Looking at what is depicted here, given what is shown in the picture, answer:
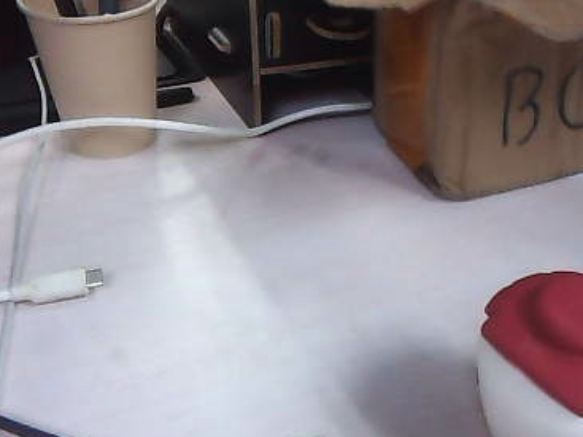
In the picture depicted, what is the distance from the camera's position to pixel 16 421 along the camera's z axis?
0.29 metres

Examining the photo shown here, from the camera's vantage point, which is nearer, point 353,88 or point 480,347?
point 480,347

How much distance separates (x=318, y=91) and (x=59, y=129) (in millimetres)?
175

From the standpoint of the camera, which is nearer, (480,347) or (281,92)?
(480,347)

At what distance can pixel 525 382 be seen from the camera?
23.0cm

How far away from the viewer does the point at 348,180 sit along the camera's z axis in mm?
432

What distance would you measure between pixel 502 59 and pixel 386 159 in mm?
111

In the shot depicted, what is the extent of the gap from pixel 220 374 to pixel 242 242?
90 millimetres

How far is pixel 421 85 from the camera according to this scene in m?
0.39

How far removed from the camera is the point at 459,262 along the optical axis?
0.37 m

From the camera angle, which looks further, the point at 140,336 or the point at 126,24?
the point at 126,24

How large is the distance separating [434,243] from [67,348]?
0.18 metres

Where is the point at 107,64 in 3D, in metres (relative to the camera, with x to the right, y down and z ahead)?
(-0.102, -0.086, 0.416)

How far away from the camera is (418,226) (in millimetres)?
393

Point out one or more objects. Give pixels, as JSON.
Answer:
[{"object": "black USB cable", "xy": [23, 433]}]

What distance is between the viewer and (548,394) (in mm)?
224

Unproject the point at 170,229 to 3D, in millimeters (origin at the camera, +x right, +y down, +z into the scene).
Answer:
(-64, 6, 396)

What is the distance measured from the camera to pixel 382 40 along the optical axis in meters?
0.42
